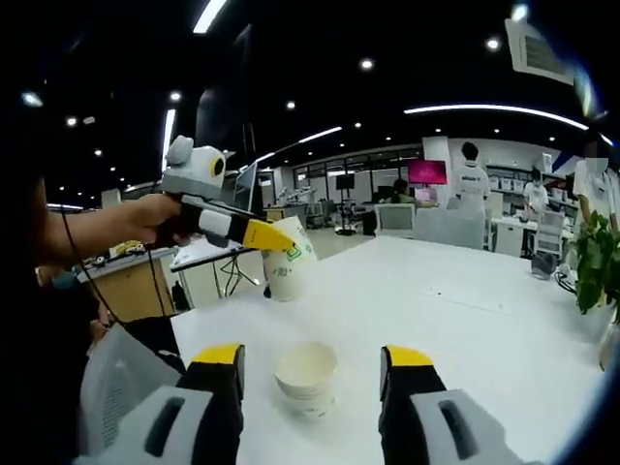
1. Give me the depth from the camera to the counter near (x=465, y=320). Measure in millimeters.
356 millimeters
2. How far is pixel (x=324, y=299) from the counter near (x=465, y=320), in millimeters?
379 millimeters
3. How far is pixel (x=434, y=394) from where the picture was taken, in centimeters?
4.8 centimeters
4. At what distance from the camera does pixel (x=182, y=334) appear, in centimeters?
39.7 centimeters
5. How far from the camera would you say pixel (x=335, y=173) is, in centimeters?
538.4 centimeters
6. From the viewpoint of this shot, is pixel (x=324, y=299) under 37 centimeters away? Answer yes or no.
No
